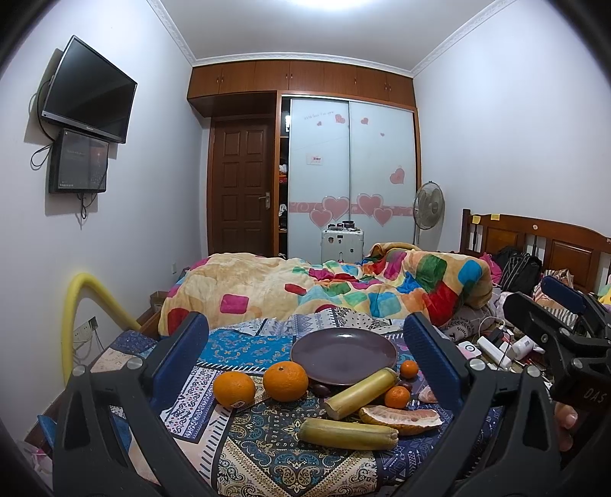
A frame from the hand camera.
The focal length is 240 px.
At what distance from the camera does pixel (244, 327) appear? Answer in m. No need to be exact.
0.6 meters
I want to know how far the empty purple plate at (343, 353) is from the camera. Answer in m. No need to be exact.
0.4 meters
